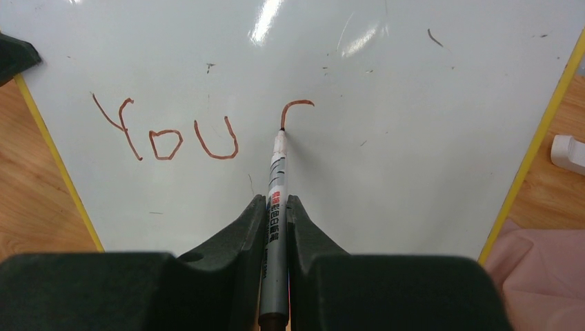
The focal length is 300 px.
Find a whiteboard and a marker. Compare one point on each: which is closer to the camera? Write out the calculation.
Whiteboard: pixel (409, 141), depth ≈ 19.8 cm
Marker: pixel (274, 294), depth ≈ 9.1 cm
Comparison: 9.1 < 19.8
Answer: marker
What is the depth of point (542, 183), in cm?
34.8
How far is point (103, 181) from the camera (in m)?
0.237
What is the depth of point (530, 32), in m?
0.160
